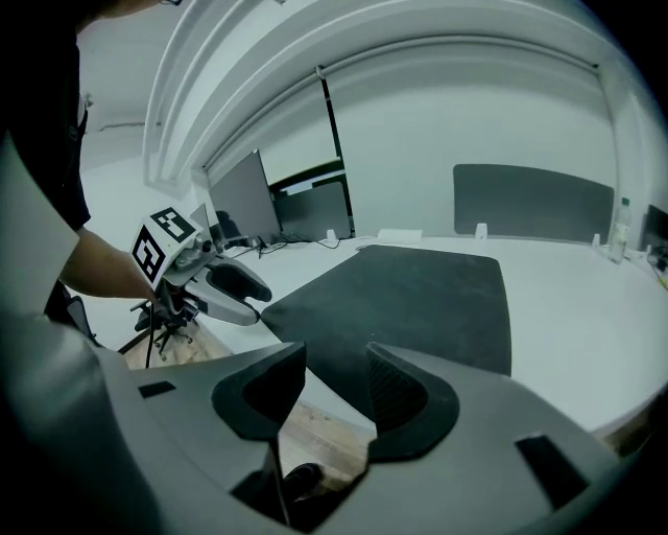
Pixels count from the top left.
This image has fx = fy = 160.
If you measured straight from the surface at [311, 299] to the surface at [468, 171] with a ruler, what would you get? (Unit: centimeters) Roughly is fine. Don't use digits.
sixty centimetres

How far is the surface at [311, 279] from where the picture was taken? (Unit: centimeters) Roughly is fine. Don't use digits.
forty-two centimetres

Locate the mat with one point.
[418, 293]

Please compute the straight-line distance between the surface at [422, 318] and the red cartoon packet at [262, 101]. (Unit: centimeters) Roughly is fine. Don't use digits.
not in the image

